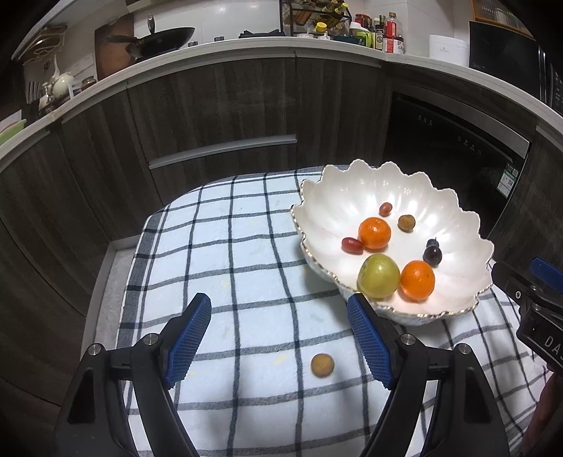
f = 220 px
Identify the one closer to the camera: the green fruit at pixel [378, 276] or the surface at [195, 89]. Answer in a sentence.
It looks like the green fruit at pixel [378, 276] is nearer.
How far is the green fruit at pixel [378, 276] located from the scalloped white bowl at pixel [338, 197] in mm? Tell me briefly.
Best guess: 162 mm.
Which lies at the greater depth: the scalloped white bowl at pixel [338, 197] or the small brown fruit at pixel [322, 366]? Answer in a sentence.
The scalloped white bowl lies farther out.
